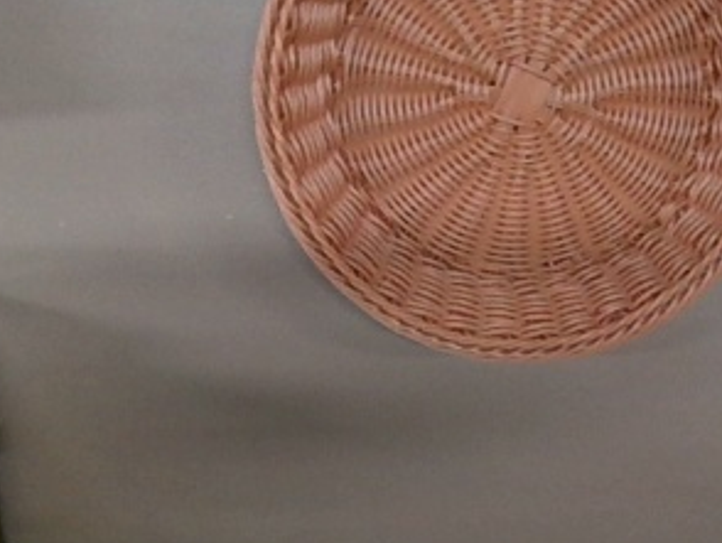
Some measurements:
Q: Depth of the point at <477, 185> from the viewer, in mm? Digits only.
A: 567
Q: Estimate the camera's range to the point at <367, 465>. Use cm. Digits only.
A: 63.2
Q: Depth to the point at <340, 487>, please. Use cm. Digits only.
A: 63.8
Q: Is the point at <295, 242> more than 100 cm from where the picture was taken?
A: no
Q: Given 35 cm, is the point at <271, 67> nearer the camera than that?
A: no
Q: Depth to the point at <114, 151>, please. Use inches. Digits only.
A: 23.4
